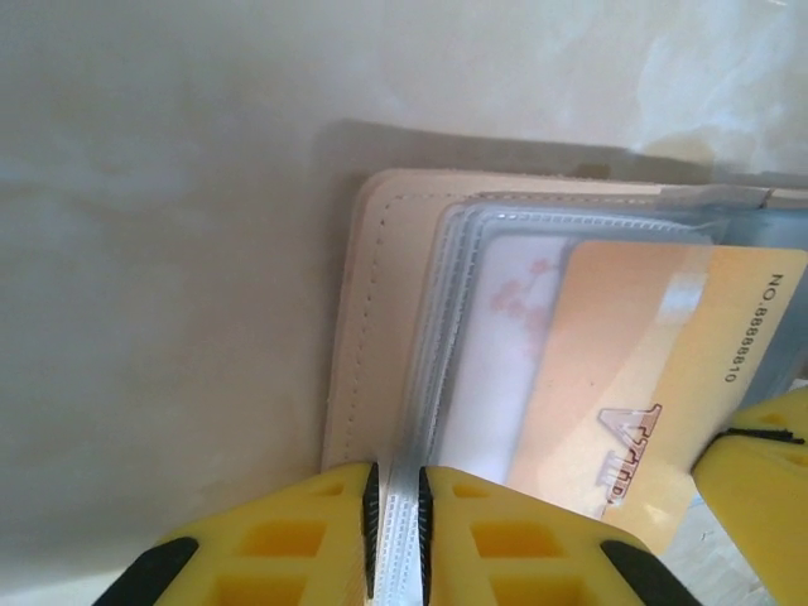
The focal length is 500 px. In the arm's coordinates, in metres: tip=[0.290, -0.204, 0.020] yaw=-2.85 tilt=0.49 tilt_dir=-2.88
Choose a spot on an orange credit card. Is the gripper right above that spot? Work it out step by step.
Orange credit card: pixel (631, 366)
Spot straight below the gripper: (399, 488)
Offset right in the picture ≈ 0.047 m
Offset up in the picture ≈ 0.019 m
Picture right, in the arm's axes = (cos(yaw), sin(yaw)) = (cos(-2.85), sin(-2.85)) = (-0.958, -0.287)
Picture up, in the arm's axes = (-sin(yaw), cos(yaw)) = (0.287, -0.958)
Move = offset right × picture right + offset up × picture up = 0.047 × (-0.958, -0.287) + 0.019 × (0.287, -0.958) = (-0.040, -0.032) m
Goal = tip + move = (0.290, -0.204) + (-0.040, -0.032) = (0.250, -0.236) m
Distance to move = √((-0.040)² + (-0.032)²) = 0.051 m
Lined up (within 0.02 m)? 0.051 ≥ 0.02, so no
